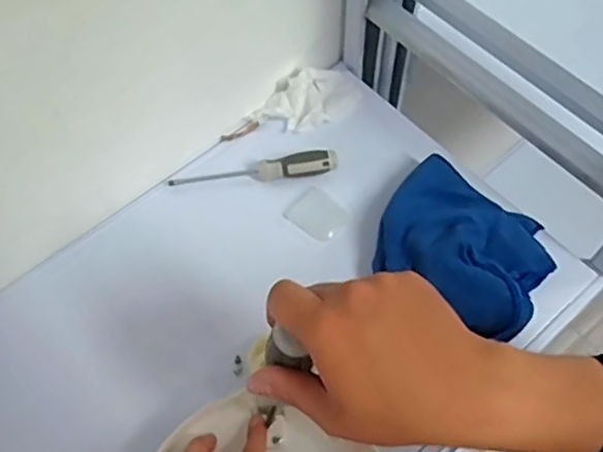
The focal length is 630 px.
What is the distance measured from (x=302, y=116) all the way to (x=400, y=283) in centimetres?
43.8

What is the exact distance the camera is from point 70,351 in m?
0.64

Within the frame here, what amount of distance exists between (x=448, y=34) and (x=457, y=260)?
0.27 metres

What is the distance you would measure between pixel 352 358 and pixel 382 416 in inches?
1.27

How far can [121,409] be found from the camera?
601 mm

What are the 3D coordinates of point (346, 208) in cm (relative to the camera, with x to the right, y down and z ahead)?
(4.9, -1.9, 68.4)

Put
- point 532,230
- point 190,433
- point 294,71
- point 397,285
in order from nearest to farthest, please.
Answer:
point 397,285 → point 190,433 → point 532,230 → point 294,71

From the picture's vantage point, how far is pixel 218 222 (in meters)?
0.69

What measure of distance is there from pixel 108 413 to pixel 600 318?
4.872ft

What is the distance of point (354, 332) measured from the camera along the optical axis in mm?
328

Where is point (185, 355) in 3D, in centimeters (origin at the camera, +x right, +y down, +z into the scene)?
(-11.5, 12.9, 62.4)

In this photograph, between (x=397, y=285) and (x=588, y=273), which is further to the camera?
(x=588, y=273)

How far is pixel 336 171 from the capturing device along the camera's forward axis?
703mm

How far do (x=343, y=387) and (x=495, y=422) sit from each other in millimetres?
77

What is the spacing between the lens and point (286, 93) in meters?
0.74

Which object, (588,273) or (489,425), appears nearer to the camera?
(489,425)

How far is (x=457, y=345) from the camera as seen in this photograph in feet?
1.06

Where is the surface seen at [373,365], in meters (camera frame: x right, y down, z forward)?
(0.037, 0.072, 0.324)

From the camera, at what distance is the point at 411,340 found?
32.6 centimetres

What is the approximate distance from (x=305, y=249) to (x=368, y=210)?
8.3cm

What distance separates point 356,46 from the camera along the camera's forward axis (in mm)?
773

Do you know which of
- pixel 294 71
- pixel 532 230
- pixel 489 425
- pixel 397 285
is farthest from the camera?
pixel 294 71

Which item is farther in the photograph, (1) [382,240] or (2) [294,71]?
(2) [294,71]
